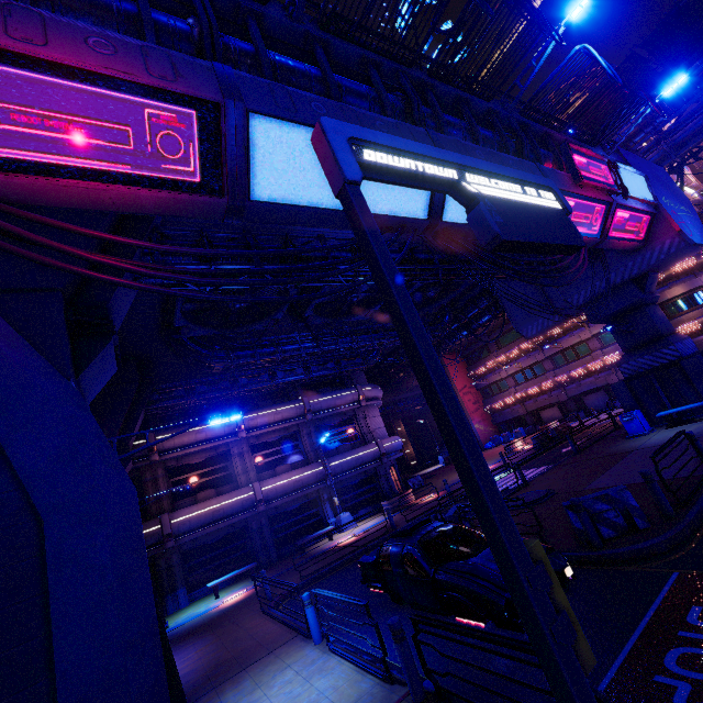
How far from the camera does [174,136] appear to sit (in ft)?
17.8

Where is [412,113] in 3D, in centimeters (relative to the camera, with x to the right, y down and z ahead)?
(155, -605, 894)

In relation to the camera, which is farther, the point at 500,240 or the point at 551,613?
the point at 500,240

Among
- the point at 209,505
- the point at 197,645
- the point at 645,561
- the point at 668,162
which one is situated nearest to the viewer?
the point at 645,561

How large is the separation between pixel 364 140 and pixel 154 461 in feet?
70.2

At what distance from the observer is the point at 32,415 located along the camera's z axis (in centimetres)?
399

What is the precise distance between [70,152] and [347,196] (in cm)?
411

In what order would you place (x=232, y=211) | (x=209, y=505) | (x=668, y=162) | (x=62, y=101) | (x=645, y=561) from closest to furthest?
(x=62, y=101), (x=232, y=211), (x=645, y=561), (x=209, y=505), (x=668, y=162)

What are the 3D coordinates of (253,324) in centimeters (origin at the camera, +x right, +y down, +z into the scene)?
(-492, -135, 1758)

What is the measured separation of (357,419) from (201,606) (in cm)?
1531

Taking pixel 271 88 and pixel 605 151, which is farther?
pixel 605 151

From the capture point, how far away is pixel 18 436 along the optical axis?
12.7ft

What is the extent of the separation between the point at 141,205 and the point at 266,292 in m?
10.7

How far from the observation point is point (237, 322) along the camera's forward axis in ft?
57.3

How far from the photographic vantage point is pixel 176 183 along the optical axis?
5629 millimetres

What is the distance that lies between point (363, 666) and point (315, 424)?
1991 cm

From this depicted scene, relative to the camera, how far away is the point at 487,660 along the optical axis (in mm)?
5961

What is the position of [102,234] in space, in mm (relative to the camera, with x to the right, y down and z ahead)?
(-3567, -1677, 5039)

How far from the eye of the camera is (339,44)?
26.6 feet

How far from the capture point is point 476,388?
45.5m

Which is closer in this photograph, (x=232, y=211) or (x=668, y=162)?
(x=232, y=211)

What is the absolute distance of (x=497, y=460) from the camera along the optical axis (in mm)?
28609

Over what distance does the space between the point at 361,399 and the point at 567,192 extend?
19.8 m
